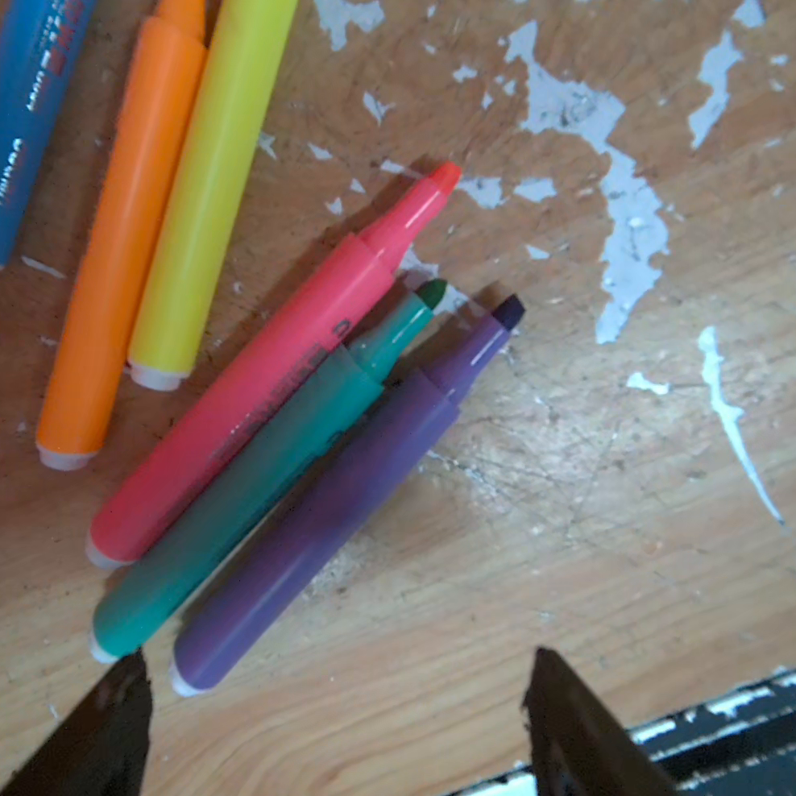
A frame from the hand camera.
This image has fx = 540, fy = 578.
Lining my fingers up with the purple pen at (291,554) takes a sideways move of 0.3 inches to the left.
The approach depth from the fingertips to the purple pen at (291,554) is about 1.6 inches.
